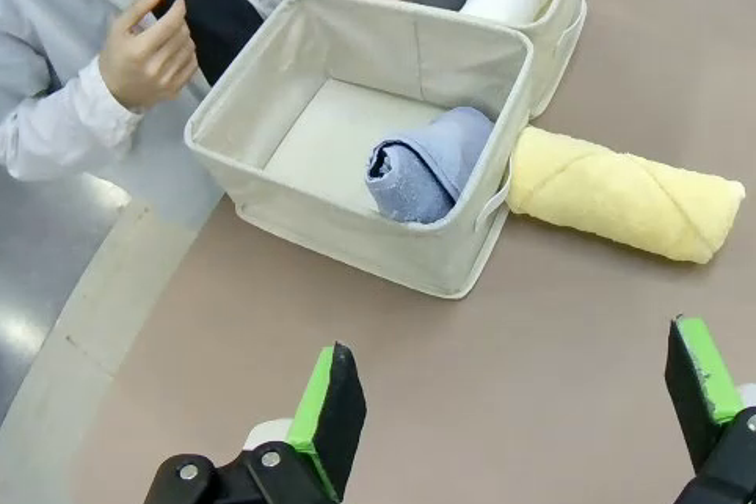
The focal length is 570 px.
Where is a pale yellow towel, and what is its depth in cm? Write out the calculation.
Pixel: (675, 214)
Endpoints: (611, 239), (634, 155)
Size in the image = √((634 − 611)² + (239 − 155)²) = 87 px
Actual size ≈ 8.0 cm
Depth = focal length × actual size / size in the image = 570 × 8.0 / 87 = 52.4 cm
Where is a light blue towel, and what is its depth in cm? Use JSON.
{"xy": [421, 168], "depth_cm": 41.5}
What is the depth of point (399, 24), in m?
0.559
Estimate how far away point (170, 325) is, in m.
0.531
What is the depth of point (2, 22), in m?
0.397
